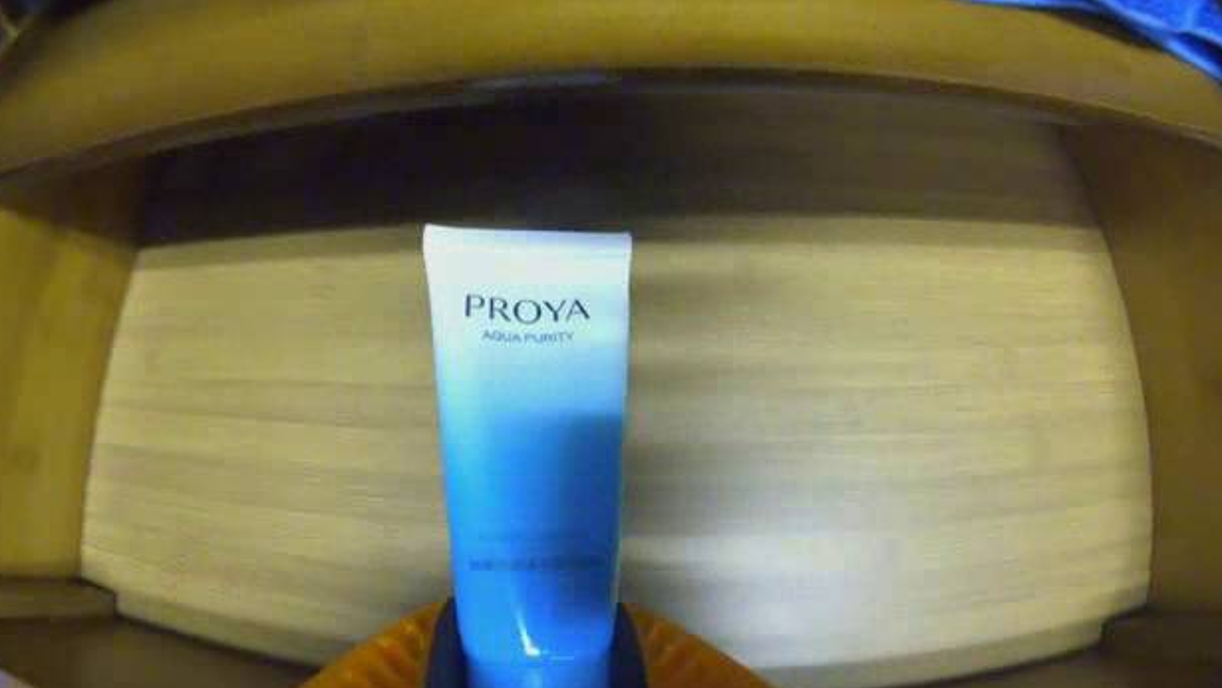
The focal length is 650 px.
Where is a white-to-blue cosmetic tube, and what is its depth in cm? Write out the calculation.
Position in the image: (531, 289)
Edges: (445, 483), (620, 487)
Size in pixels = √((620 − 445)² + (487 − 483)²) = 175 px
Actual size ≈ 3.2 cm
Depth = focal length × actual size ÷ size in pixels = 650 × 3.2 ÷ 175 = 11.9 cm
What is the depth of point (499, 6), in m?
0.16
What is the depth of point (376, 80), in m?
0.15
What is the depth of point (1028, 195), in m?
0.24
